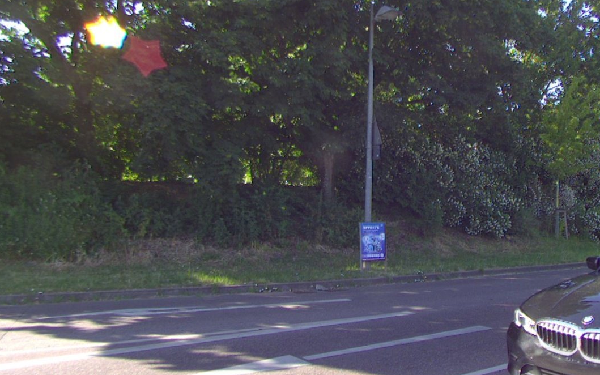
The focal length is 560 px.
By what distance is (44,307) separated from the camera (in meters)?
9.53

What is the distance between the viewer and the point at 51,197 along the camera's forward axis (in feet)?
44.3

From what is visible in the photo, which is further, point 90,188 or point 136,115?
point 90,188

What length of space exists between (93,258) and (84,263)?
238 mm

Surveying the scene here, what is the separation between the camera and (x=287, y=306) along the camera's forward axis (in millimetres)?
9216

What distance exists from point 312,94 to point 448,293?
26.2 feet

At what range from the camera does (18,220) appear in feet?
42.1

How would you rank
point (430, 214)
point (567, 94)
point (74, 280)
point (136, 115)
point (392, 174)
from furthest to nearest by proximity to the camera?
point (567, 94) > point (392, 174) > point (430, 214) > point (136, 115) > point (74, 280)

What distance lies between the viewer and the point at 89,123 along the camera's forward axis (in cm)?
1854

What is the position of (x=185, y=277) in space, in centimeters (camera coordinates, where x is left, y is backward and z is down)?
(225, -1164, 175)

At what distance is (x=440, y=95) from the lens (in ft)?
47.7

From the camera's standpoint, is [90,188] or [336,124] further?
[336,124]

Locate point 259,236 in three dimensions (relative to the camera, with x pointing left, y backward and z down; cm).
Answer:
(104, -1557, 129)

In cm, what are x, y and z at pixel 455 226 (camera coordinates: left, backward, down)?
(-566, -1989, 138)

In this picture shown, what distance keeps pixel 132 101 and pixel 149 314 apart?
6147 millimetres

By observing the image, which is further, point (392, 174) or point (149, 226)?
point (392, 174)

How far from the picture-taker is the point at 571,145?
20389mm

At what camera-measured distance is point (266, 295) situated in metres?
10.6

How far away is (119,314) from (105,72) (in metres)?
5.92

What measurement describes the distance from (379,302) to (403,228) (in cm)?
878

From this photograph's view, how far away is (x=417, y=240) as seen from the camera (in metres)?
17.5

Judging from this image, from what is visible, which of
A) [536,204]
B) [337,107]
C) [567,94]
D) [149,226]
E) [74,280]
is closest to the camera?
[74,280]

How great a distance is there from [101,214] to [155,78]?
3289 millimetres
